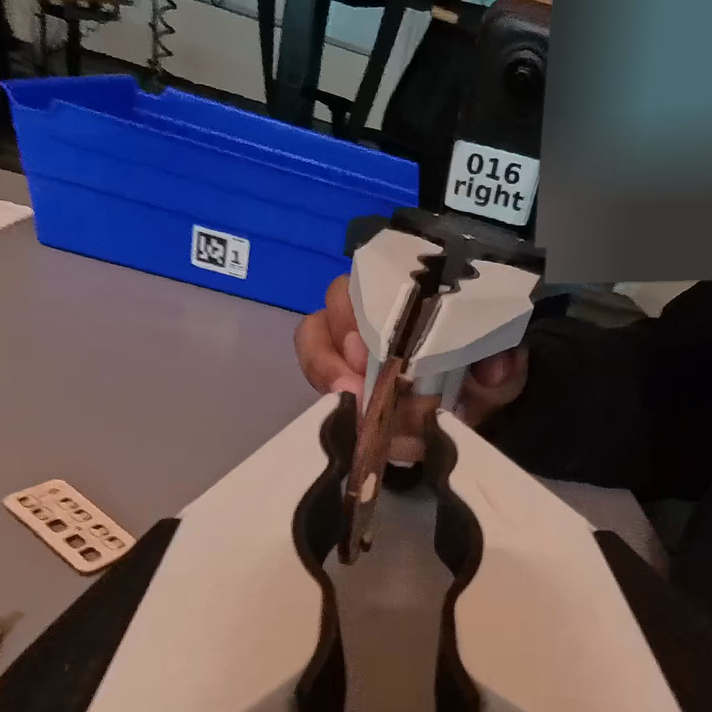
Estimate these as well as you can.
What's the straight distance from the point at 643,594 over to the blue bin at 213,199?
A: 427 mm B: 236 mm
A
What's the straight distance from the point at 608,680 over to the point at 302,418?
A: 17 mm B: 36 mm C: 77 mm
C
What's the straight distance from the point at 30,705 over to the point at 426,341?
A: 48 mm B: 177 mm C: 115 mm D: 74 mm
C
What's the straight distance from the point at 219,238 over to the point at 471,508?
A: 608 mm B: 407 mm
B
How far off is the blue bin at 213,199 from whoever took this picture?
A: 747 mm B: 457 mm
B
From the camera's point of view, is the point at 302,418 or the point at 608,680 farther away?
A: the point at 608,680 B: the point at 302,418
B
The point at 643,594: more than 180 mm from the lens or not?
A: No B: Yes
A
Relative to the camera, is the point at 219,238 nearer than the point at 30,705?
A: No B: Yes
A
